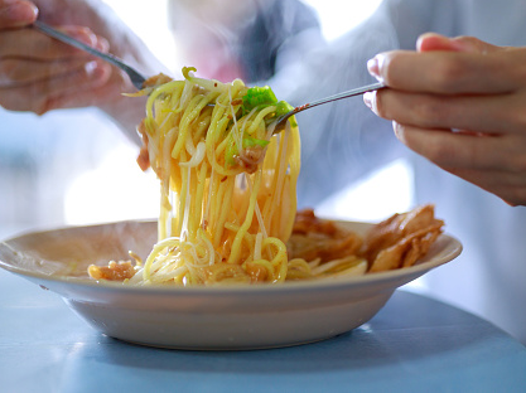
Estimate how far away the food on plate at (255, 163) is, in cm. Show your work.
Endpoints: (90, 265), (413, 265)
True size ≈ 16.5 cm
Size in the image = 413 - 90 = 323 px
Focal length ≈ 1090 px
Distance from the camera = focal length × true size / size in the image = 1090 × 16.5 / 323 = 55.7 cm
